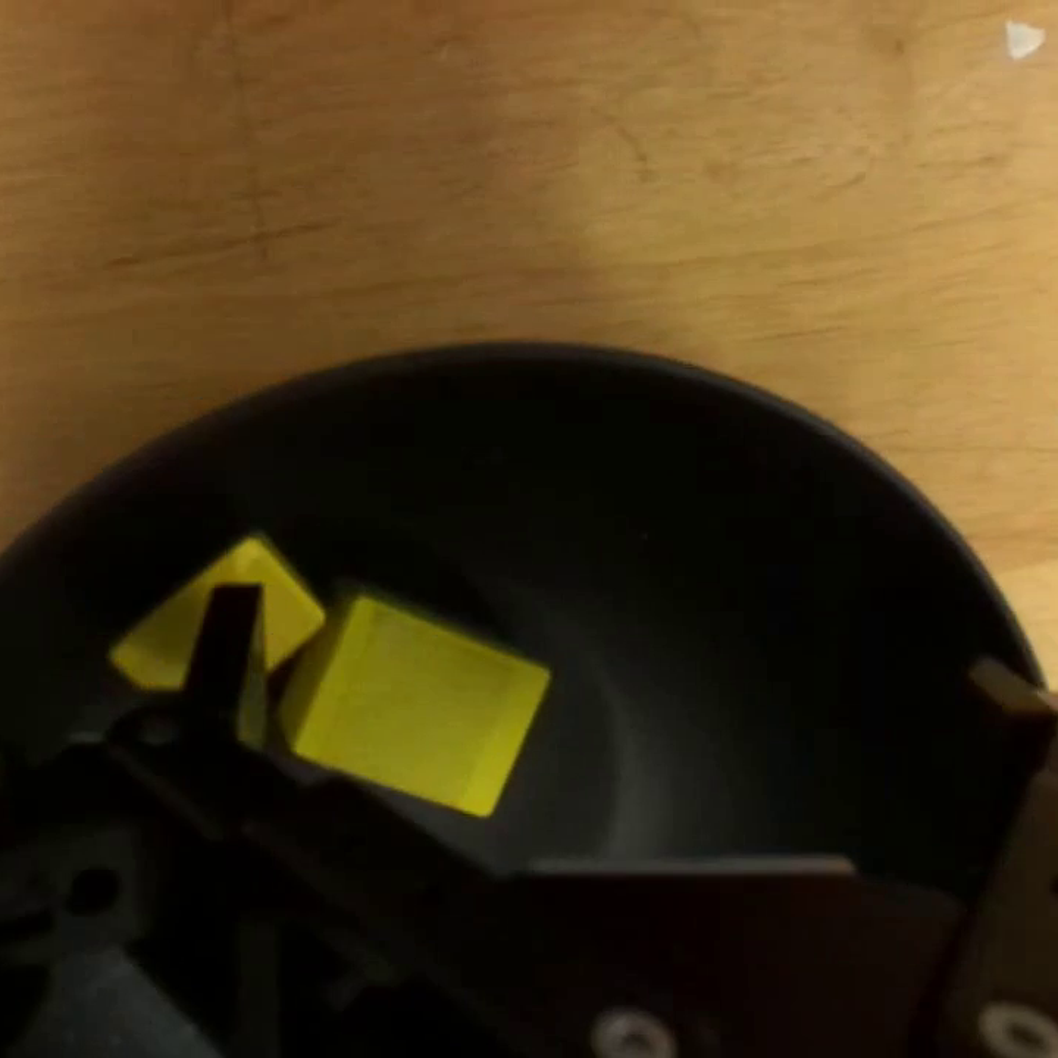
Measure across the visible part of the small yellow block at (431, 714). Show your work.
Real span ~ 4.1 cm
Edge pixels: (301, 661), (518, 751)
Span in pixels = sqrt((518 - 301)**2 + (751 - 661)**2) = 235 px
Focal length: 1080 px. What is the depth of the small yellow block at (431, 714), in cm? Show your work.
Distance from the camera = focal length * real span / span in pixels = 1080 * 4.1 / 235 = 18.8 cm
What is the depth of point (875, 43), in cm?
19.0
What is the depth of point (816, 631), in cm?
17.7
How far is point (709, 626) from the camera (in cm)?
18.7
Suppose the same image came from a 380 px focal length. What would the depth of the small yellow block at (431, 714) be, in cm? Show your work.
Distance from the camera = focal length * real span / span in pixels = 380 * 4.1 / 235 = 6.6 cm
